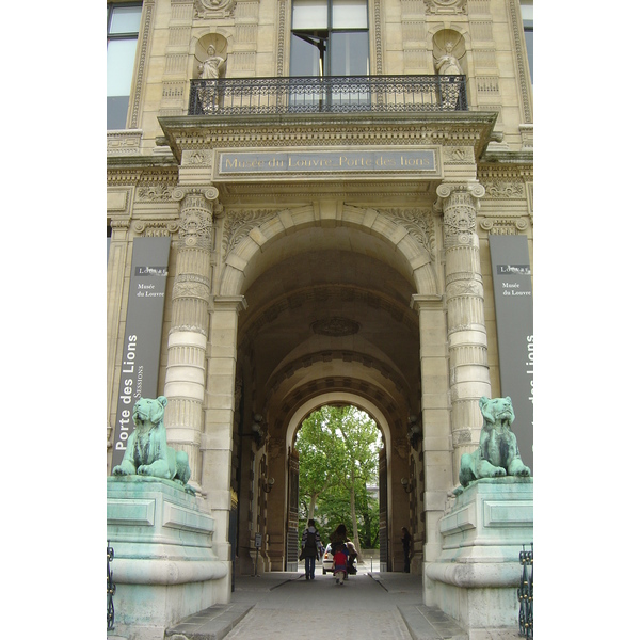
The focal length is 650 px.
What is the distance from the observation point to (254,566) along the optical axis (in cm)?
1961

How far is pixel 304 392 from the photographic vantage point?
26.3 m

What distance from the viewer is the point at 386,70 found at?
15.0 m

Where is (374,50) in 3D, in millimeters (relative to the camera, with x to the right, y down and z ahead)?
(1308, -6413, 15422)

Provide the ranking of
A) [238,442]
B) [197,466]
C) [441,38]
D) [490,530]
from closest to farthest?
[490,530] < [197,466] < [441,38] < [238,442]

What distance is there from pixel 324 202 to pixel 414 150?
81.7 inches

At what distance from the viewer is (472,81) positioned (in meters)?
15.2

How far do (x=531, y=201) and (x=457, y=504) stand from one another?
7.11 metres

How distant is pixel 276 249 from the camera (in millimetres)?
14312

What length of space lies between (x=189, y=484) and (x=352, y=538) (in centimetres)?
3899

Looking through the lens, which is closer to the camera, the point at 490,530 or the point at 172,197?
the point at 490,530

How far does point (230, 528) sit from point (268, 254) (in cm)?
699

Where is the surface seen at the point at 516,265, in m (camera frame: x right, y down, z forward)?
(4.04, -1.13, 13.29)

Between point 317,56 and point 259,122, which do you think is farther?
point 317,56

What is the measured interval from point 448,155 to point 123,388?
7878mm

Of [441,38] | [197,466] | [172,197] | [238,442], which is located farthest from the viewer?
[238,442]

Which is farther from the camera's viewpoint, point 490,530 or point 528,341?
point 528,341

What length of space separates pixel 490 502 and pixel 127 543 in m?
4.40

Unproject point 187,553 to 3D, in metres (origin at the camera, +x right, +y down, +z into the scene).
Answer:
(-1.80, 3.16, 8.77)

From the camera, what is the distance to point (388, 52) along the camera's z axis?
15273mm

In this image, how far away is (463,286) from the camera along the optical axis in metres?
12.1

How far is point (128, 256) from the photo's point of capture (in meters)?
13.9

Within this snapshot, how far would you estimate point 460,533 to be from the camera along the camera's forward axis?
9.18m
